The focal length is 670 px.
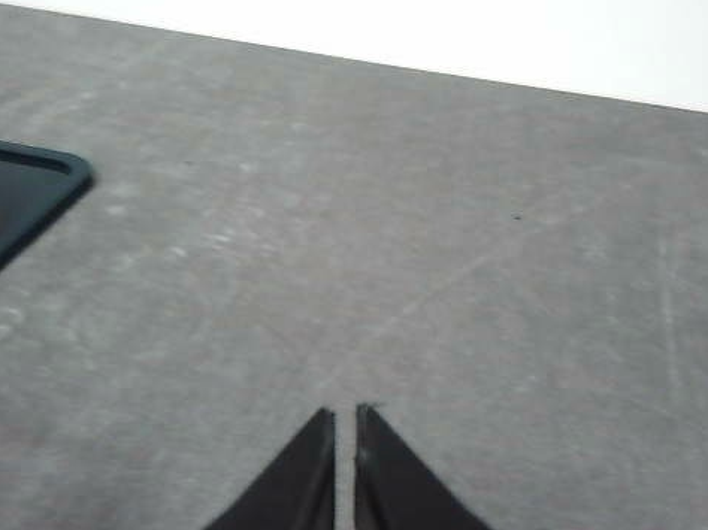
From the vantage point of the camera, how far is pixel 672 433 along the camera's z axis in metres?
0.30

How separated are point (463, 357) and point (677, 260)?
7.45 inches

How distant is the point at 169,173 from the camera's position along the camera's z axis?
0.44m

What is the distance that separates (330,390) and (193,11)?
1.755ft

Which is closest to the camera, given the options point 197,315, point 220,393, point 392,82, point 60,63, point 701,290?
point 220,393

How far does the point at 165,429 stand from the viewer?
0.875ft

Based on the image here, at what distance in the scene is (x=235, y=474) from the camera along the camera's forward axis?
25.3 centimetres

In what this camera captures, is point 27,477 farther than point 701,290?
No

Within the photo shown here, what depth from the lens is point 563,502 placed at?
0.858 feet

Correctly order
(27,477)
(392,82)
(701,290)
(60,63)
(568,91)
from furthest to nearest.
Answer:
(568,91), (392,82), (60,63), (701,290), (27,477)

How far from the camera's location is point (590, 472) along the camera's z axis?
27.6cm

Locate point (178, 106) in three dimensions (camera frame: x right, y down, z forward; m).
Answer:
(-0.140, -0.126, 0.539)

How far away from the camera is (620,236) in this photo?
17.62 inches

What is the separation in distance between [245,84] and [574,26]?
0.33 m

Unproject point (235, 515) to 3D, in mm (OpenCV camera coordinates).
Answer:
(-15, 31, 85)

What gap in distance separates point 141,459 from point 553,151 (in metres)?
0.42

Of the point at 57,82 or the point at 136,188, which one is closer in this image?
the point at 136,188

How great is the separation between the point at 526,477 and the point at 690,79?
0.56 meters

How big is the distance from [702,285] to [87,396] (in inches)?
13.63

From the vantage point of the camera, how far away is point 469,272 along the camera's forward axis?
0.39 meters

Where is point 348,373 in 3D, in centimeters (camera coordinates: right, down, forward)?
(-0.2, 5.0, 30.6)

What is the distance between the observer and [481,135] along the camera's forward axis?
569mm

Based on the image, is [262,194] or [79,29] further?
[79,29]
